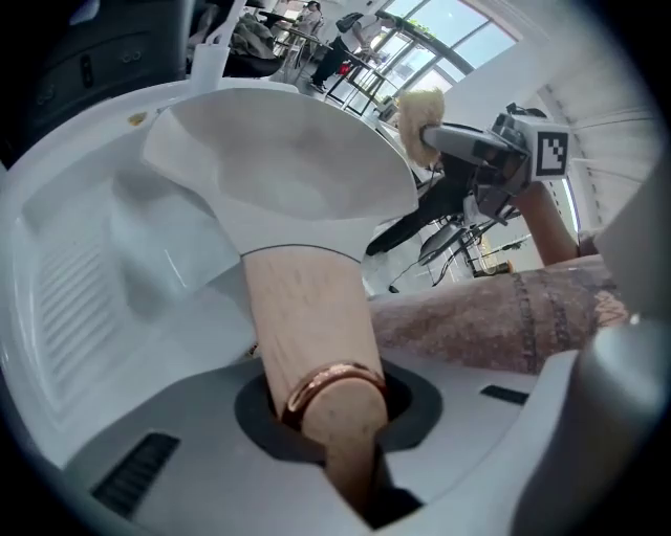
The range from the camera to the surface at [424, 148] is 0.141 m.
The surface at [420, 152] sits 0.146 m from the camera.
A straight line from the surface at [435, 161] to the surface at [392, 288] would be 1.538 m long.
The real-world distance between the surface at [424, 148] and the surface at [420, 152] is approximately 0.006 m.
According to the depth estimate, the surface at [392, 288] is 1.577 m from the camera.
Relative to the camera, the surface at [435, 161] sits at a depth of 0.155 m.
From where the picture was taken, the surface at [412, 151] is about 0.150 m away.
